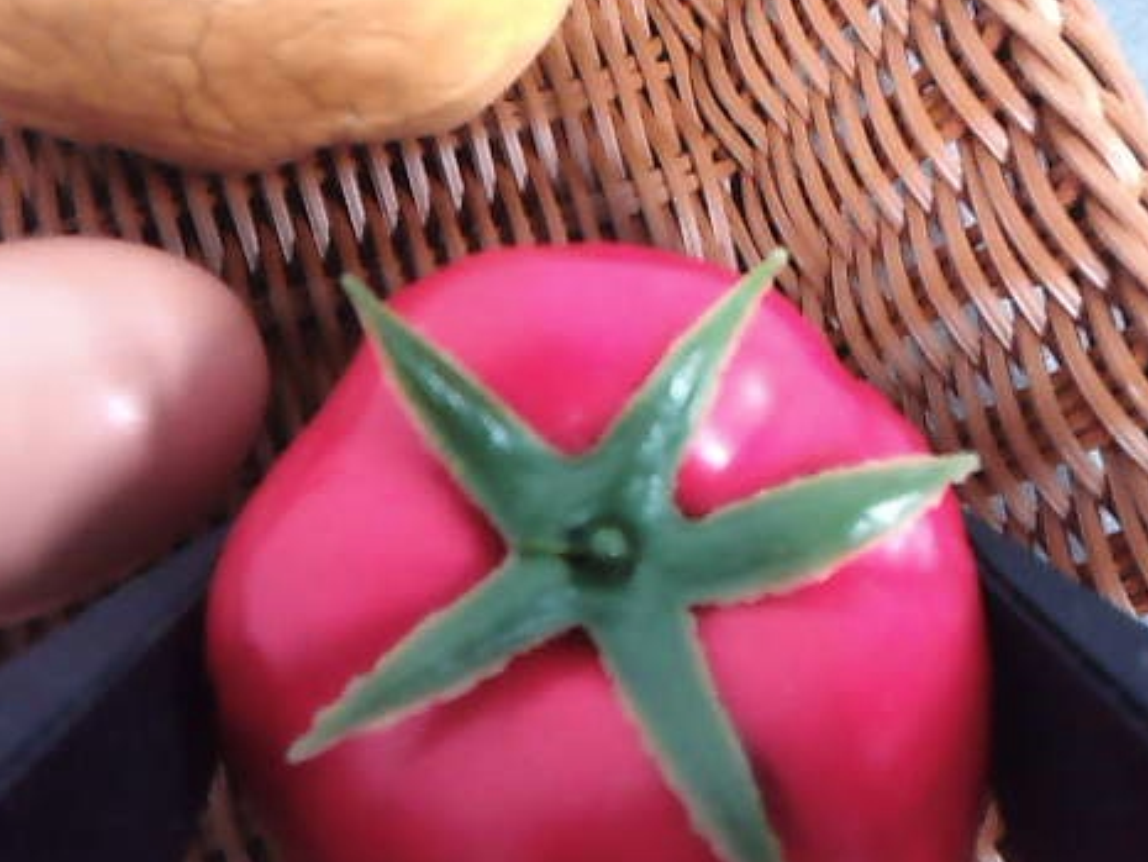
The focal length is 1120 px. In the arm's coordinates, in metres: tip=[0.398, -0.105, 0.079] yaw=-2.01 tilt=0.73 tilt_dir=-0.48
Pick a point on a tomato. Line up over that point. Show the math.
Tomato: pixel (596, 576)
Where the gripper would land: (610, 547)
Error right in the image ≈ -0.003 m
Error up in the image ≈ -0.008 m
Image right, in the arm's axes = (cos(yaw), sin(yaw)) = (cos(-2.01), sin(-2.01)) = (-0.425, -0.905)
Image up, in the arm's axes = (-sin(yaw), cos(yaw)) = (0.905, -0.425)
Move = error right · image right + error up · image up = -0.003 · (-0.425, -0.905) + (-0.008) · (0.905, -0.425) = (-0.006, 0.006) m
Goal = tip + move = (0.398, -0.105) + (-0.006, 0.006) = (0.392, -0.099) m
Length of the move = √((-0.006)² + 0.006²) = 0.008 m
Already lined up (within 0.02 m)? 0.008 < 0.02, so yes
